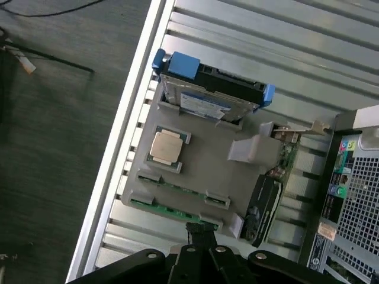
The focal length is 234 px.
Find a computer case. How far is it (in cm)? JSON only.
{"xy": [355, 200], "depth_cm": 30.4}
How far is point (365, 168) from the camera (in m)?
0.305
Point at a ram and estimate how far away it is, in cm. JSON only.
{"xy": [168, 209], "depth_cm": 35.4}
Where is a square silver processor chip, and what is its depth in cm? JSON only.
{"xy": [166, 146], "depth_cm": 35.3}
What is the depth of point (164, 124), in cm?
36.8
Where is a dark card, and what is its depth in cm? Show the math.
Location: (263, 204)
Endpoints: (250, 244), (272, 178)
Size in the image = √((272 − 250)² + (244 − 178)²) = 70 px
Actual size ≈ 9.2 cm
Depth = focal length × actual size ÷ size in the image = 234 × 9.2 ÷ 70 = 30.8 cm
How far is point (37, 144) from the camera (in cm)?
119.9
